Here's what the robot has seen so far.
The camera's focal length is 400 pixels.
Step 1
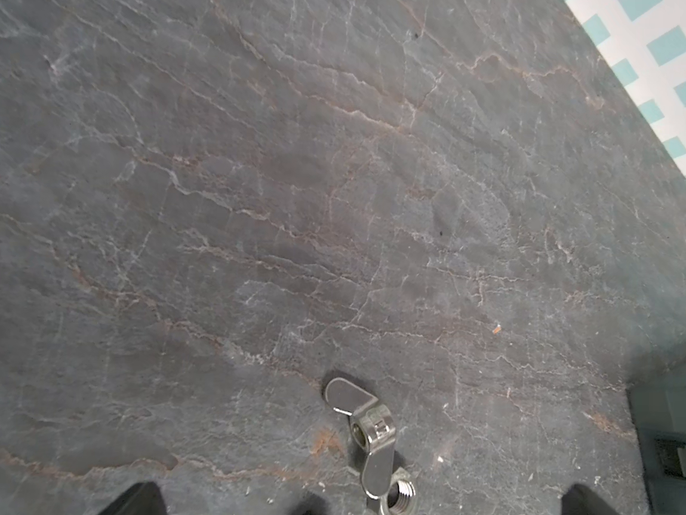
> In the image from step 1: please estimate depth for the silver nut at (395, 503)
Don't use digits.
twenty centimetres
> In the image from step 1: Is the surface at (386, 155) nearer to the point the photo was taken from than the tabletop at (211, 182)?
no
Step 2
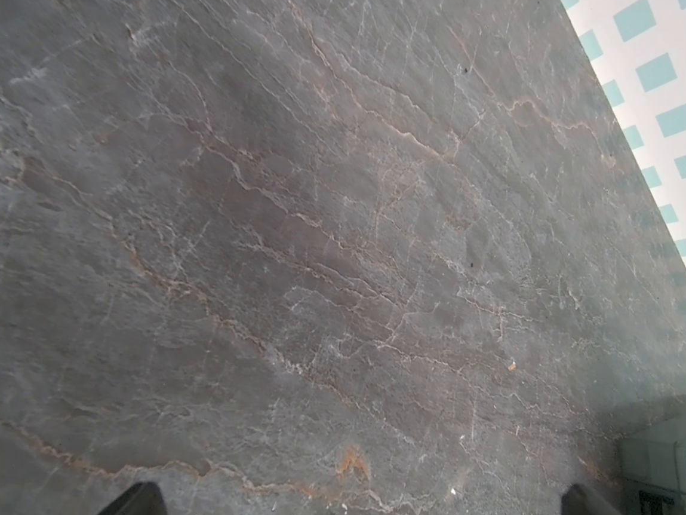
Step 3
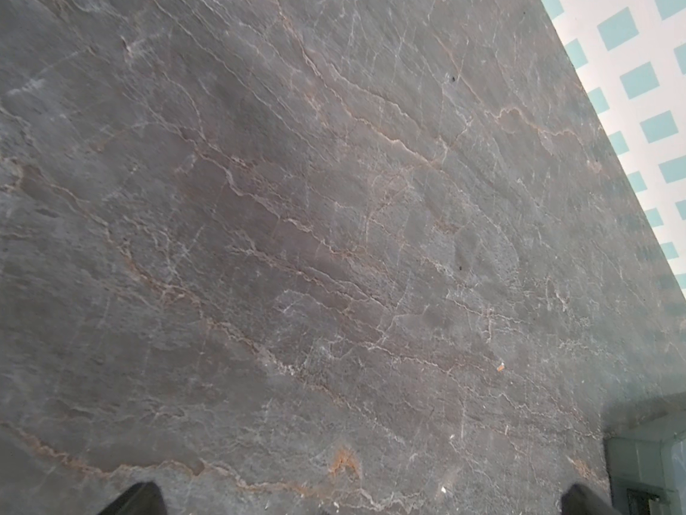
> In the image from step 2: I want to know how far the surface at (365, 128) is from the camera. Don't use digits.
twenty-three centimetres
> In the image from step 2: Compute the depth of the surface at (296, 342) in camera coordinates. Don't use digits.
eighteen centimetres
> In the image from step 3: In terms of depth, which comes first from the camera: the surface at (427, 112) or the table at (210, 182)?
the table at (210, 182)
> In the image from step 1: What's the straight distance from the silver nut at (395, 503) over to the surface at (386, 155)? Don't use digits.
eighteen centimetres
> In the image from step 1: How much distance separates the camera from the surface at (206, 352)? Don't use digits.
eighteen centimetres
